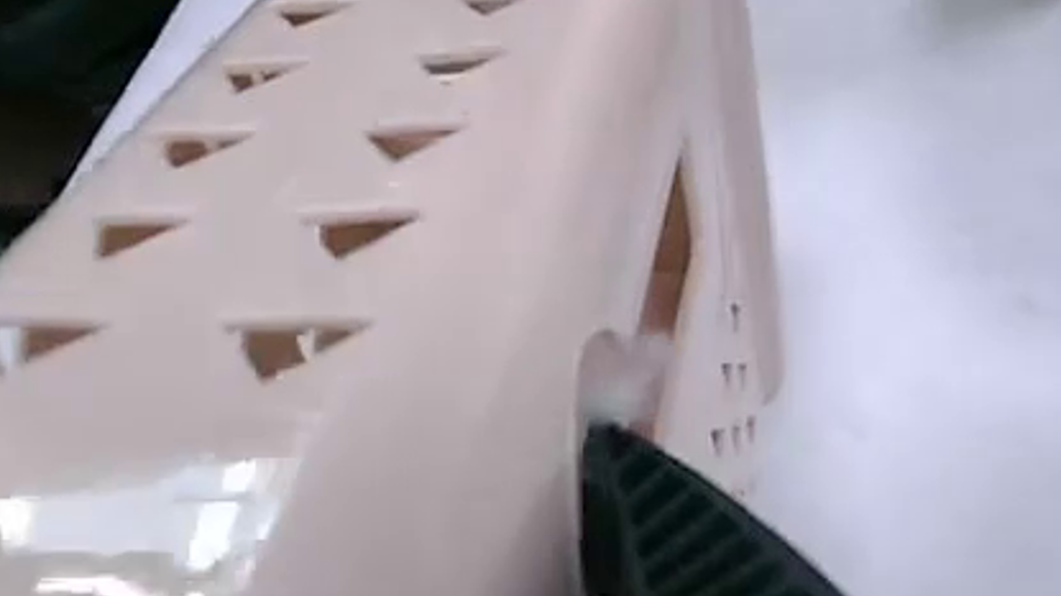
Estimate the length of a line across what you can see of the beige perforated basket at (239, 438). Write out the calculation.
True span ≈ 7.0 cm
Edges: (126, 141), (574, 560)
Span in pixels = √((574 − 126)² + (560 − 141)²) = 613 px
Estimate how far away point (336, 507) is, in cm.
9.4
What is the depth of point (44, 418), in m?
0.100
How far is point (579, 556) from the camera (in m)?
0.118
